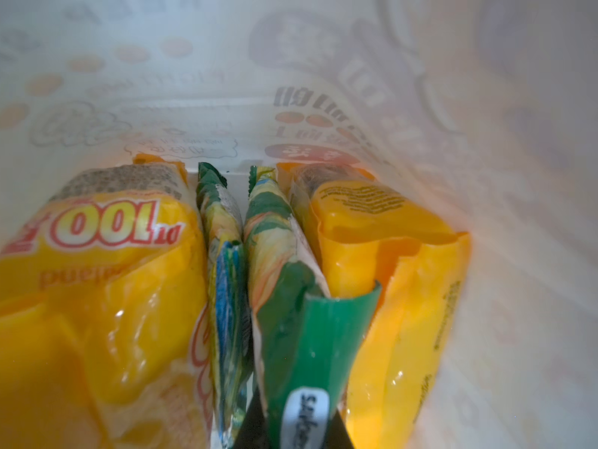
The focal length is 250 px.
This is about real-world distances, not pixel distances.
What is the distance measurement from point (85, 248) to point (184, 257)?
29 mm

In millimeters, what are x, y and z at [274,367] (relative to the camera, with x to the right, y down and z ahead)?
(-7, 35, 63)

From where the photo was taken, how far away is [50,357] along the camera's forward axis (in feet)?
0.200

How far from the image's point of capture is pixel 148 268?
0.076 meters

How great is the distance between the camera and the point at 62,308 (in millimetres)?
63

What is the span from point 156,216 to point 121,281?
0.98 inches

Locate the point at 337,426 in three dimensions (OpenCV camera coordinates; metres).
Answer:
(0.010, 0.047, 0.061)

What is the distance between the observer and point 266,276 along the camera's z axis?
8.0cm

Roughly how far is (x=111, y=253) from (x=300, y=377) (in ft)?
0.223

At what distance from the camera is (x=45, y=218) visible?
3.09 inches

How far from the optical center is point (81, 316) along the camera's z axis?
2.57 inches

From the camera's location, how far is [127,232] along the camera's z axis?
0.081 m

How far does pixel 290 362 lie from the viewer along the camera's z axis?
6.1cm

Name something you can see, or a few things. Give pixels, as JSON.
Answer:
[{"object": "paper bag", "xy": [523, 116]}]
